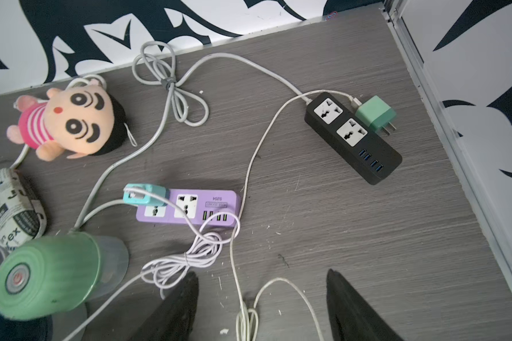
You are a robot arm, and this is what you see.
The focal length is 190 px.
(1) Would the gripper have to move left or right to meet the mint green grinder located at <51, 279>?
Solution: left
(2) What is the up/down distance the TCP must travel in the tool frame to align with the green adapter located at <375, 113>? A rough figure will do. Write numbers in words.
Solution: one inch up
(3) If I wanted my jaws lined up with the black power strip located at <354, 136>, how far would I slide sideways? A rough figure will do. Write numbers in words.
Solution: five inches right
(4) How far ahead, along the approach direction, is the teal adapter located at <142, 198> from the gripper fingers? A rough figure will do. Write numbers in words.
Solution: six inches
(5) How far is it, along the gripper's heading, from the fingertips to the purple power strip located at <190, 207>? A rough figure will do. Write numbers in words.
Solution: seven inches
